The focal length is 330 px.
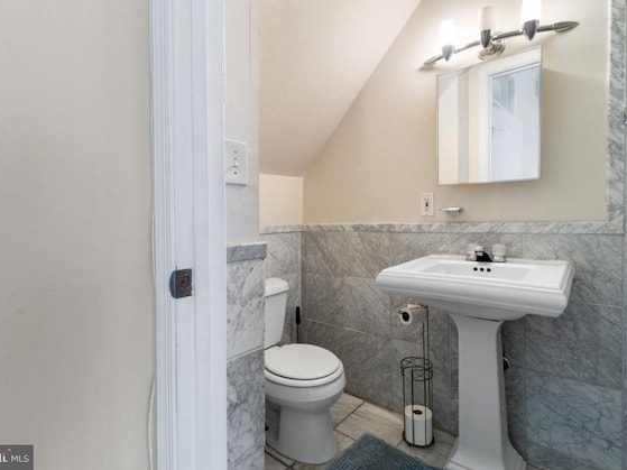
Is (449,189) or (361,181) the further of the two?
(361,181)

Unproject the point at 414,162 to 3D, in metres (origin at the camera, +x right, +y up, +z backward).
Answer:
(0.56, 0.40, -1.85)

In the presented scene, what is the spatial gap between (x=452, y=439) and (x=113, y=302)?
5.74 feet

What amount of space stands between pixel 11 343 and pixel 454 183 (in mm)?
1715

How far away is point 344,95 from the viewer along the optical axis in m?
2.02

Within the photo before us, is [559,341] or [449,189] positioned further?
[449,189]

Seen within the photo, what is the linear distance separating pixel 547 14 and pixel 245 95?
141 centimetres

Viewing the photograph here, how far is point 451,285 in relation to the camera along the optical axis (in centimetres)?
118

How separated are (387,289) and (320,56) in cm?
127

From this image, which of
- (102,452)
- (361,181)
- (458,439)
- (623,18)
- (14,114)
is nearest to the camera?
(14,114)

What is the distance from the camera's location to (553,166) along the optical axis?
1.45 metres

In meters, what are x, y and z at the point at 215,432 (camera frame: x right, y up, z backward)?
(-0.21, -0.42, -0.71)

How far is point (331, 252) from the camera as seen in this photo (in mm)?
2179

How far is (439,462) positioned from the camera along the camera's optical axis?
1.52 m

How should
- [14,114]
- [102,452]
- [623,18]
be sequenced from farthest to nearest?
[623,18] → [102,452] → [14,114]

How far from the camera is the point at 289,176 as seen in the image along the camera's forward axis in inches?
90.2

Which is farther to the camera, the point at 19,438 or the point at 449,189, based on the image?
the point at 449,189

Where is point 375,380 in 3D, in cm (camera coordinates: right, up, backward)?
(37, -88, -201)

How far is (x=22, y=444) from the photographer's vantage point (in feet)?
1.83

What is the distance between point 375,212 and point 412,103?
64 centimetres

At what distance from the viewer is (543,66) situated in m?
1.45

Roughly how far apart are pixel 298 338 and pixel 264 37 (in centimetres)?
180

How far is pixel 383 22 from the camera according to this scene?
1789 millimetres
